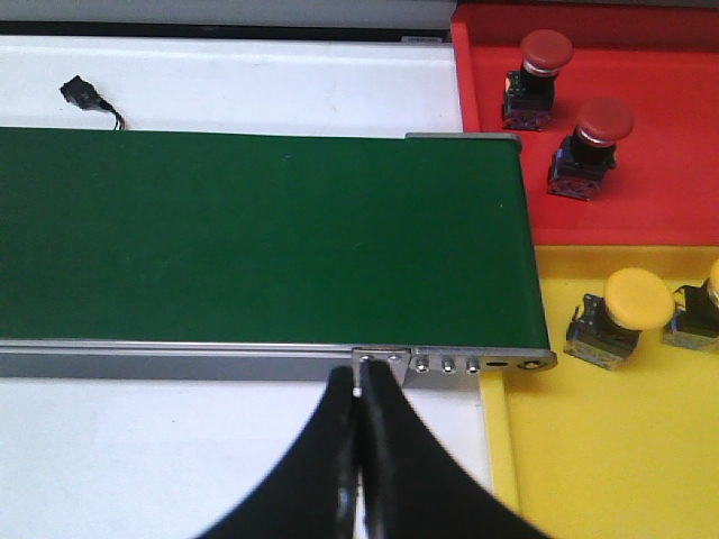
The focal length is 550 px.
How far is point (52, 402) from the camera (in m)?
0.354
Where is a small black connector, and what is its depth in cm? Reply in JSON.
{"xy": [79, 92], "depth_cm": 46.7}
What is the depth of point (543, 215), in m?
0.422
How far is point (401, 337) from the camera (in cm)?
30.4
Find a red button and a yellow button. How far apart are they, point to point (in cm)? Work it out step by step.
Red button: pixel (547, 49), depth ≈ 40.5 cm
Yellow button: pixel (637, 298), depth ≈ 30.9 cm
Offset in the image plane ≈ 17.5 cm
Depth offset = 40.5 - 30.9 = 9.6 cm
Distance = sqrt(offset in the image plane^2 + depth offset^2) = sqrt(17.5^2 + 9.6^2) = 20.0 cm
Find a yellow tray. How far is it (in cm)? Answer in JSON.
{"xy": [602, 454], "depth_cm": 33.7}
